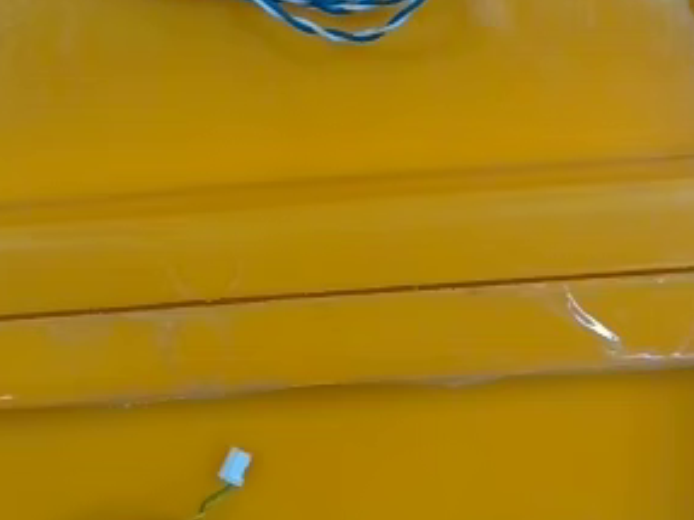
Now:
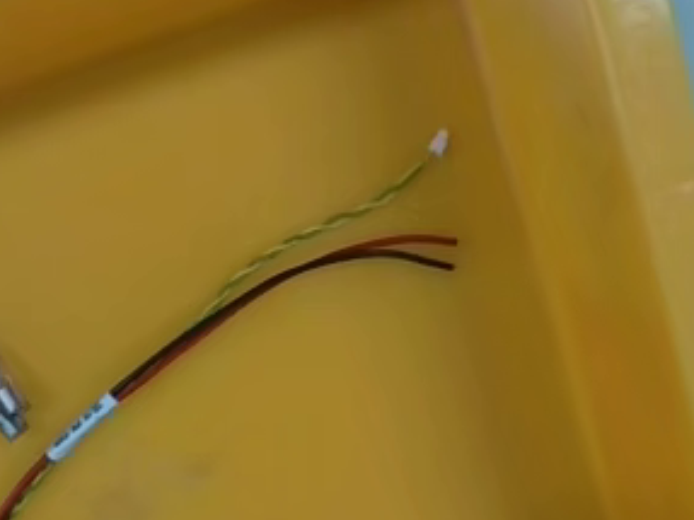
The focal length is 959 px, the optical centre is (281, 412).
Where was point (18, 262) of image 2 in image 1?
out of view
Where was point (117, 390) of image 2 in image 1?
out of view
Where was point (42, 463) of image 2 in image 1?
out of view
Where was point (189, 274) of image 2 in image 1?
out of view
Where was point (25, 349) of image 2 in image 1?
out of view
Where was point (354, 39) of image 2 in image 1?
out of view
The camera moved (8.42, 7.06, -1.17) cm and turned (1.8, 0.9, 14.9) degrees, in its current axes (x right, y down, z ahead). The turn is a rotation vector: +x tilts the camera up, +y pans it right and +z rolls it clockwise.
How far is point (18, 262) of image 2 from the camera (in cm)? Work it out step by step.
In image 1: out of view, so can't triangulate
Estimated depth ≈ 24.7 cm
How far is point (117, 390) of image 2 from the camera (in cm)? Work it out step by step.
In image 1: out of view, so can't triangulate
Estimated depth ≈ 25.2 cm
